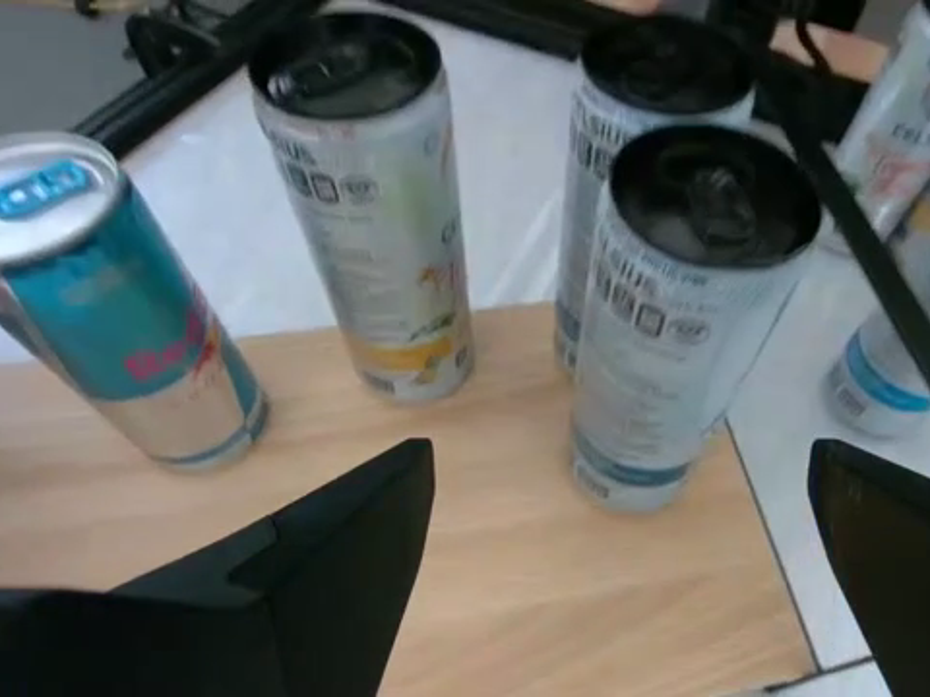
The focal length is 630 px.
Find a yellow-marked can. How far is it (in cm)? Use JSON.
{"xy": [345, 74], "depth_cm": 18.1}
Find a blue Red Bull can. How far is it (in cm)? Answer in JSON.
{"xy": [53, 250], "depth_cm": 16.5}
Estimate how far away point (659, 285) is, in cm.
15.0
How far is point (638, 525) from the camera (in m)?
0.269
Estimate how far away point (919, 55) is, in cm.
32.6
